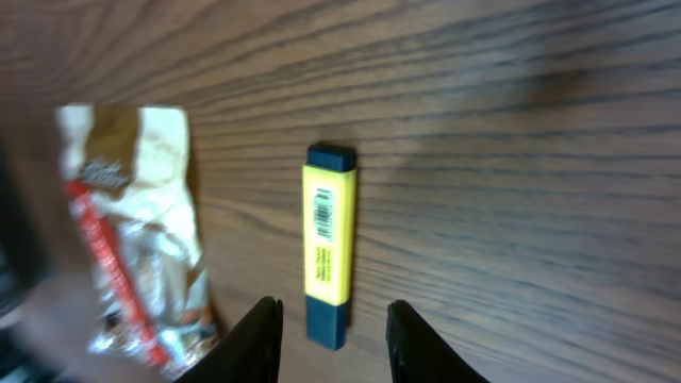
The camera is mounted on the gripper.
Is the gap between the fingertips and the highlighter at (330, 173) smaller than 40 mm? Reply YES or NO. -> NO
